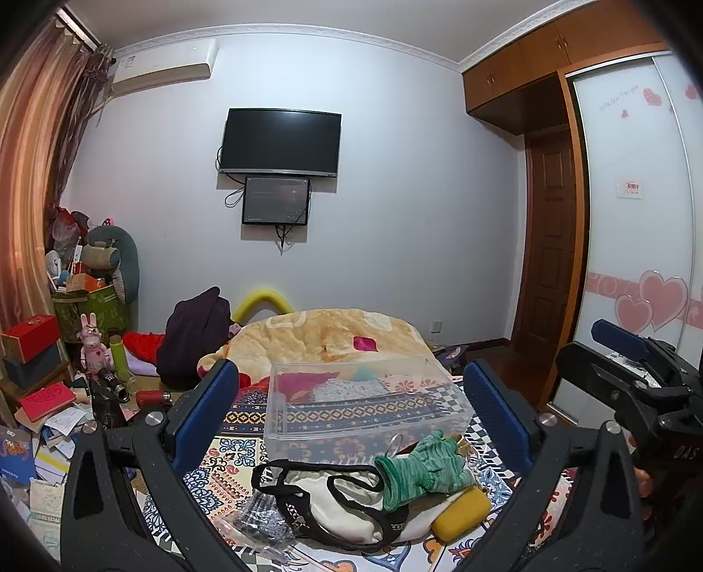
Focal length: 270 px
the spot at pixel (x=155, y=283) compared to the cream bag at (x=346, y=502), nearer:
cream bag at (x=346, y=502)
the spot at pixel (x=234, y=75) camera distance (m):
1.31
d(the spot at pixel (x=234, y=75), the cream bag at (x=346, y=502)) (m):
2.14
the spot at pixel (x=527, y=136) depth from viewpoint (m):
1.88
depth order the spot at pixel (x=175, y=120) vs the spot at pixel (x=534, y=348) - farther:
spot at pixel (x=534, y=348)
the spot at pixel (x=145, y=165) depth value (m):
1.27
